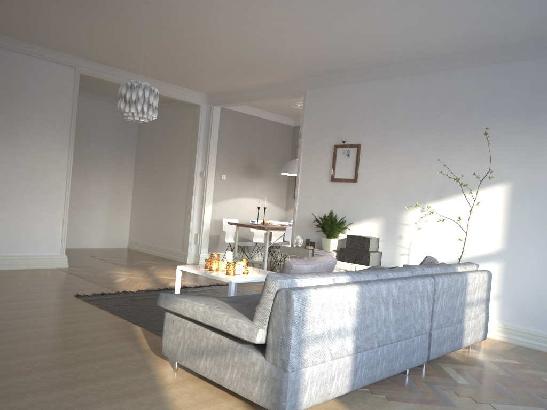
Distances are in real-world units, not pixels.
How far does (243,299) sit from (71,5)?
10.8ft

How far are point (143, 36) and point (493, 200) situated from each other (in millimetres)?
4018

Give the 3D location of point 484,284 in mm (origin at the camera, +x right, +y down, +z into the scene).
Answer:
(1750, 601, 3934)

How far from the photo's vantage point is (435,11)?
3.88 meters

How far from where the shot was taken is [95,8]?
14.7 ft

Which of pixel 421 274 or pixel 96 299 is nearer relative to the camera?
pixel 421 274

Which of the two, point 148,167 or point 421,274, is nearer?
point 421,274

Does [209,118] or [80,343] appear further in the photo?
[209,118]

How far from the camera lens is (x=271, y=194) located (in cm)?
909

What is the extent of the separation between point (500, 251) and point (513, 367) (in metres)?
1.25

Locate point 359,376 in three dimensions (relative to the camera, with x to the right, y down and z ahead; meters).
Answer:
(0.48, 0.92, 2.66)

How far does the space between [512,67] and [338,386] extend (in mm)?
3640

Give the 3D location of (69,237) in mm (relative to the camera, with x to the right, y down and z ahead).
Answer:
(-3610, 448, 8369)

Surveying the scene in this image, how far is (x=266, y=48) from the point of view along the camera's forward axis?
5177mm

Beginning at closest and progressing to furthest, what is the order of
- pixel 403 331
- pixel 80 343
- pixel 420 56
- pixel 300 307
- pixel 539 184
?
1. pixel 300 307
2. pixel 403 331
3. pixel 80 343
4. pixel 539 184
5. pixel 420 56

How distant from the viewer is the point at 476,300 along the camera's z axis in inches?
151

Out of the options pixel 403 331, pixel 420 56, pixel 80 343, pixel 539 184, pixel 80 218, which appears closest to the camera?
pixel 403 331

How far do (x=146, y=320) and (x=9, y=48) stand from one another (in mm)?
3912

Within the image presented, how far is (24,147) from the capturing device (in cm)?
591

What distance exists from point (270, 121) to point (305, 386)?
7.09 m

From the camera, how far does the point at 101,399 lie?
2473 mm

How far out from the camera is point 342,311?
2506 millimetres

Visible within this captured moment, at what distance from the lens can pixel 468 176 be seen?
15.7 feet
